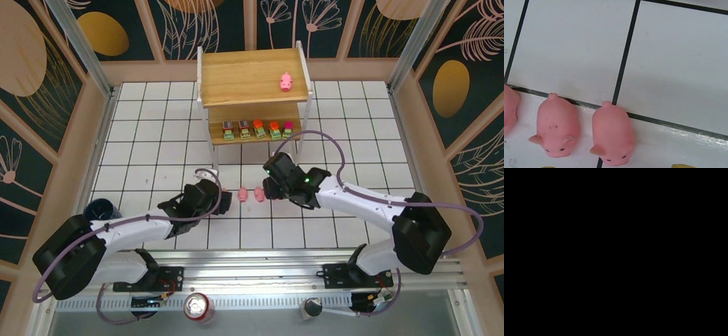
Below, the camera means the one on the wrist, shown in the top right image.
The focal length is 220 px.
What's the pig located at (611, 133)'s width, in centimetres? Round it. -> 3 cm.
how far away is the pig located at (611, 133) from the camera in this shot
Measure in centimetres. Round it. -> 16 cm.
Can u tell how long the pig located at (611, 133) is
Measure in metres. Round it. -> 0.04 m.
